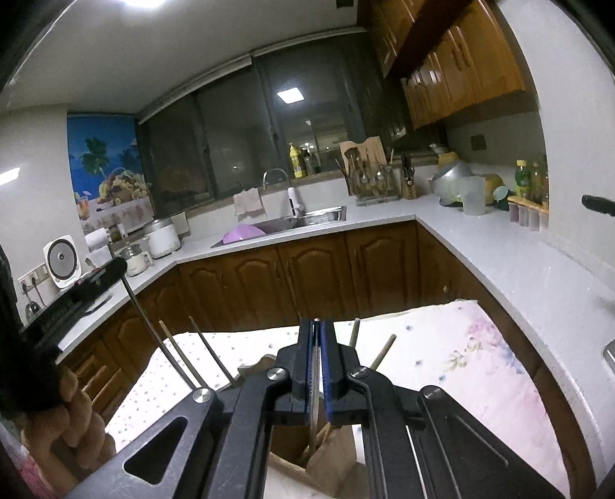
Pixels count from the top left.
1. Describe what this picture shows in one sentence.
A black gripper reaches over a brown container of sticks on a table with a floral cloth, in a kitchen with wooden cabinets and a pale countertop.
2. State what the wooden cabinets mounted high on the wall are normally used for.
Storing dishes or food
3. Is distance camera to pixel (262, 283) smaller than 50 centimeters? (Y/N)
N.
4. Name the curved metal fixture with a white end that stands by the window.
A kitchen faucet
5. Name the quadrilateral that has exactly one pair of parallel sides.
A trapezoid (trapezium)
6. Depth reading at the brown holder located at (336, 460)? A rough figure will do.
16 centimeters.
